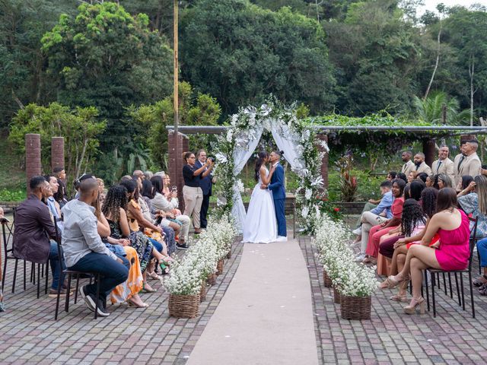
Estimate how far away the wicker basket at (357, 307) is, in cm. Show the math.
Edges: (340, 307), (371, 307)
True size ≈ 32.1 cm
Size in the image = 371 - 340 = 31 px
Focal length ≈ 650 px
Distance from the camera = focal length × true size / size in the image = 650 × 32.1 / 31 = 673.1 cm
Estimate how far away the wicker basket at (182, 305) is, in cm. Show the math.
Edges: (168, 306), (199, 306)
True size ≈ 33.0 cm
Size in the image = 199 - 168 = 31 px
Distance from the camera = focal length × true size / size in the image = 650 × 33.0 / 31 = 691.9 cm
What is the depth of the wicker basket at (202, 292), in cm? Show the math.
Edges: (204, 282), (202, 302)
True size ≈ 23.2 cm
Size in the image = √((204 - 202)² + (302 - 282)²) = 20 px
Distance from the camera = focal length × true size / size in the image = 650 × 23.2 / 20 = 754.0 cm
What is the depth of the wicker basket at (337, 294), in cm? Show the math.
Edges: (336, 288), (337, 303)
True size ≈ 17.6 cm
Size in the image = √((337 - 336)² + (303 - 288)²) = 15 px
Distance from the camera = focal length × true size / size in the image = 650 × 17.6 / 15 = 762.7 cm
